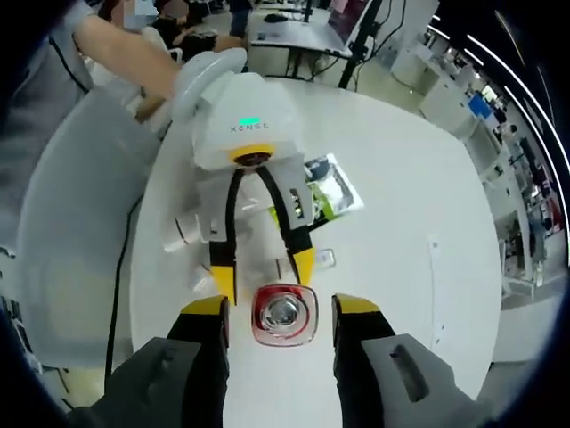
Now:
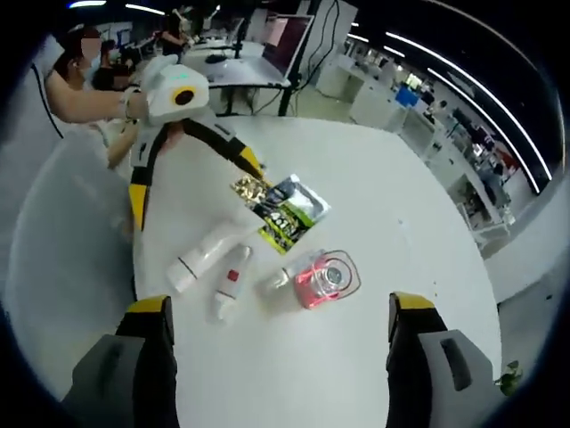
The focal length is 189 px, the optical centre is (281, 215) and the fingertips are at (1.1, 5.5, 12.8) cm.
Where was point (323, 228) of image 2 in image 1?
[345, 225]
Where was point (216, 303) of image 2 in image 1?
[196, 276]
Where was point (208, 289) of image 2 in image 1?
[192, 259]
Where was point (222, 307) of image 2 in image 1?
[199, 281]
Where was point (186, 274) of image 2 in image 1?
[177, 237]
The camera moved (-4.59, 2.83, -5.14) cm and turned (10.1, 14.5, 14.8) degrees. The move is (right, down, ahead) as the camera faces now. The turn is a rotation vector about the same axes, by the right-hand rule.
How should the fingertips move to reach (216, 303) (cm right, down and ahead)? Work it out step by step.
Match in image 1: (196, 276)
Lens distortion: large, but it has little effect on this depth
Corrected for the turn = (196, 276) rotated by (-10.1, -14.5, -14.8) degrees = (147, 362)
Shift in x = 147 - 216 = -69 px
Pixels from centre = 147 - 281 = -134 px
Depth = (focal length · move right - pixels from centre · move ahead) / shift = (189 · (-4.59) - (-134) · (-5.14)) / (-69) = (-867.51 - 688.76) / (-69) = -1556.27 / (-69) = 22.6 cm
Right of the camera ≈ -8.9 cm
Down from the camera ≈ 12.1 cm
From the fingertips = (right, down, depth) - fingertips = (-8.9, 12.1, 22.6) - (1.1, 5.5, 12.8) = (-10.0, 6.6, 9.8) cm
Between the fingers? no
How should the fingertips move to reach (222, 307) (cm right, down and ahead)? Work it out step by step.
Match in image 1: (199, 281)
Lens distortion: large, but it has little effect on this depth
Corrected for the turn = (199, 281) rotated by (-10.1, -14.5, -14.8) degrees = (153, 368)
Shift in x = 153 - 222 = -69 px
Pixels from centre = 153 - 281 = -128 px
Depth = (focal length · move right - pixels from centre · move ahead) / shift = (189 · (-4.59) - (-128) · (-5.14)) / (-69) = (-867.51 - 657.92) / (-69) = -1525.43 / (-69) = 22.1 cm
Right of the camera ≈ -8.0 cm
Down from the camera ≈ 12.2 cm
From the fingertips = (right, down, depth) - fingertips = (-8.0, 12.2, 22.1) - (1.1, 5.5, 12.8) = (-9.1, 6.7, 9.3) cm
Between the fingers? no
